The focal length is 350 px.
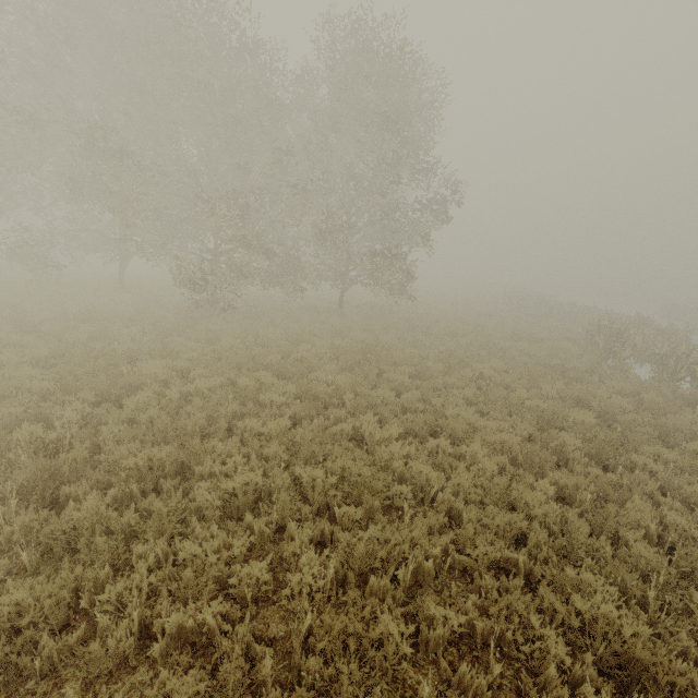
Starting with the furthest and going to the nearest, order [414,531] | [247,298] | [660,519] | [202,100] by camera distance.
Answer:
[247,298]
[202,100]
[660,519]
[414,531]

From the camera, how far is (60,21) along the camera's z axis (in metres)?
15.7

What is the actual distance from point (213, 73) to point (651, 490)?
67.8 ft

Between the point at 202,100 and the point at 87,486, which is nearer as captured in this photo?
the point at 87,486

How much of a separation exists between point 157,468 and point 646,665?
6.56 meters

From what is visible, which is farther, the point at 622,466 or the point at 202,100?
the point at 202,100

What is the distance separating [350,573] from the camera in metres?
4.10

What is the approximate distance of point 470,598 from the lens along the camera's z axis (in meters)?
4.07

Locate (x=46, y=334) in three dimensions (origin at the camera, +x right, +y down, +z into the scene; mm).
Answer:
(-9397, -457, 10836)

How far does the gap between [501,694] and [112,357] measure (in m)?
10.6

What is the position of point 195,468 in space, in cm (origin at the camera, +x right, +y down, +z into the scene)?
(-250, 195, 570)

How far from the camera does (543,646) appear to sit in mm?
3400

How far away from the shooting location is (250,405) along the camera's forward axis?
8.09m

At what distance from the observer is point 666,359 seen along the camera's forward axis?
15.0 metres

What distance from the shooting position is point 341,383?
9.71 m

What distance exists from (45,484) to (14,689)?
8.29 feet

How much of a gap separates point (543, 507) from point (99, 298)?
22.0 meters

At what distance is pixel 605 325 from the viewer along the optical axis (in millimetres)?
18844

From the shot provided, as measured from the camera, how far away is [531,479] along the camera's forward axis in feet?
20.2

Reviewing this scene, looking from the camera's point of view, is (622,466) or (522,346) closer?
(622,466)

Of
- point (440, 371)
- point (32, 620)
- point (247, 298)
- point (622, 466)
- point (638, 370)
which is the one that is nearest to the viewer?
point (32, 620)

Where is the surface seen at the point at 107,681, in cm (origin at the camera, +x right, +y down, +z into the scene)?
(-217, 298, 313)
